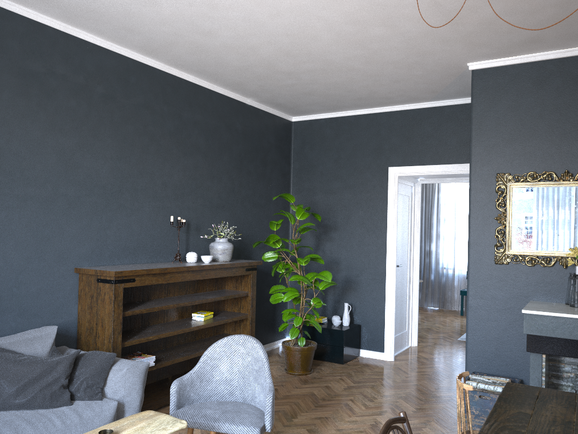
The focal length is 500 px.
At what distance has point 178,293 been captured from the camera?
4.79 meters

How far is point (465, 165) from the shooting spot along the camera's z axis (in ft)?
18.0

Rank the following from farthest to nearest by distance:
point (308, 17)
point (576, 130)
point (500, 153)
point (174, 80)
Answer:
point (174, 80) → point (500, 153) → point (576, 130) → point (308, 17)

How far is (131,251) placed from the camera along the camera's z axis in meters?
4.35

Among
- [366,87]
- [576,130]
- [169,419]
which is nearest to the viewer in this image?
[169,419]

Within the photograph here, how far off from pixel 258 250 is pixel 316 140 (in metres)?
1.63

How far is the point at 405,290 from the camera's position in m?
6.49

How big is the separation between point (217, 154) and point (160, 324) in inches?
73.4

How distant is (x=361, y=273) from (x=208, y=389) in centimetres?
328

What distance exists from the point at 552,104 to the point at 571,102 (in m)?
0.14

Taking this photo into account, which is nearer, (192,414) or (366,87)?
(192,414)

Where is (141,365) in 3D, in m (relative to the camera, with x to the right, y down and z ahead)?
(-0.97, 0.93, 3.32)

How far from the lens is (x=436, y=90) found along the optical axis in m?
5.22

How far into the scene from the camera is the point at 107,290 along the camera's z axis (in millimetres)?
3711

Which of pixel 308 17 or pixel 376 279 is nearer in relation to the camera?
pixel 308 17

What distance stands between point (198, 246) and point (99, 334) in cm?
156

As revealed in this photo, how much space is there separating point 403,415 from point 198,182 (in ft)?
11.9

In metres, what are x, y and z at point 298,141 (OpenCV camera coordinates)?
(0.12, -1.10, 6.61)

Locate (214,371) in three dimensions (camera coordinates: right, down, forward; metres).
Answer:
(-0.48, 0.93, 3.19)

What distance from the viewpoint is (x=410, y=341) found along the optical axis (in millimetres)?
6636

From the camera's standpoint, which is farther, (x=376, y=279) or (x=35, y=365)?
(x=376, y=279)

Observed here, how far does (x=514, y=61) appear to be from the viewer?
4206 mm

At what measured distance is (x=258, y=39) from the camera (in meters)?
3.97
